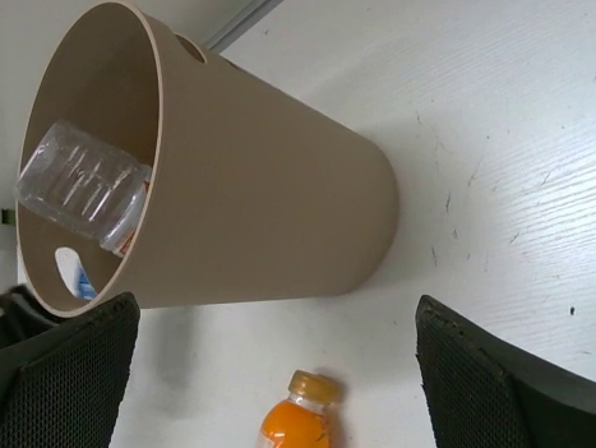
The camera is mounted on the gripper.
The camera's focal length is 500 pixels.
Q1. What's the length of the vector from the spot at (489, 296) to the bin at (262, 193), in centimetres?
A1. Approx. 19 centimetres.

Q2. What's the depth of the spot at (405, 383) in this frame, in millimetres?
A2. Approx. 406 millimetres.

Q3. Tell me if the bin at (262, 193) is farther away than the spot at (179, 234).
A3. Yes.

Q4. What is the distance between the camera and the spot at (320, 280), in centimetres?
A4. Approx. 39 centimetres.

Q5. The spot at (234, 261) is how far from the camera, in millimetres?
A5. Approx. 301 millimetres.

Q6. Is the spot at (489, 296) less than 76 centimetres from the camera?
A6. Yes.

